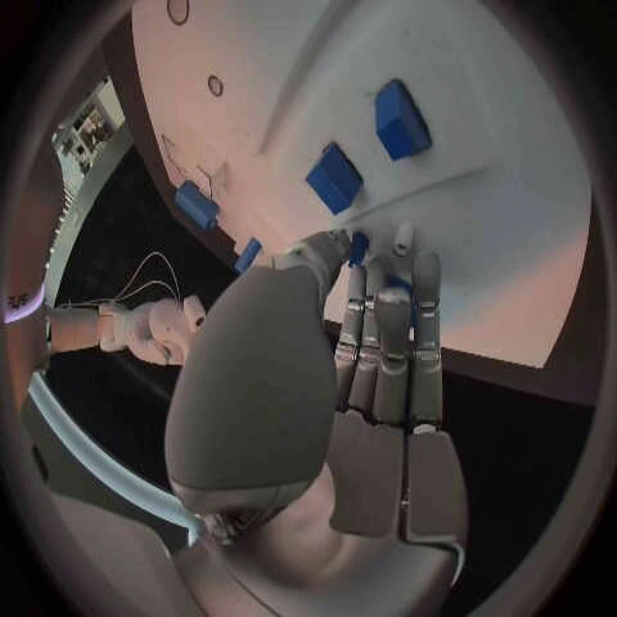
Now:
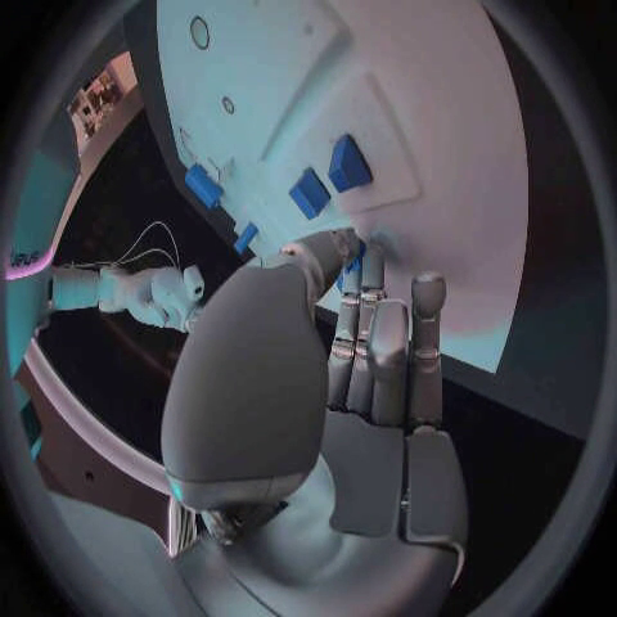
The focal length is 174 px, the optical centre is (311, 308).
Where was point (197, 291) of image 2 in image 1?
[199, 322]
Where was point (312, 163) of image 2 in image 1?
[336, 136]
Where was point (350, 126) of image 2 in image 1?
[398, 68]
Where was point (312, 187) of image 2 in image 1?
[338, 167]
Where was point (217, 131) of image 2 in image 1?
[205, 129]
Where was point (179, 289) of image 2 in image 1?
[180, 323]
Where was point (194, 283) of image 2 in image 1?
[195, 314]
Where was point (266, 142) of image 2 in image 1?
[268, 121]
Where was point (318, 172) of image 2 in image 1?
[344, 147]
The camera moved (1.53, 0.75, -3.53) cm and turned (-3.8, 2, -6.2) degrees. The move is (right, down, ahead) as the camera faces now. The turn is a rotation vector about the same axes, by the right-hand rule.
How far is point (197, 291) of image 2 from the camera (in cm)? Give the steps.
In image 1: (199, 322)
Lens distortion: too large to triangulate
Estimated depth ~ 32.7 cm
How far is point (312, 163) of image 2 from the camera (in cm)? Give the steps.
In image 1: (336, 136)
Lens distortion: too large to triangulate
Estimated depth ~ 9.7 cm
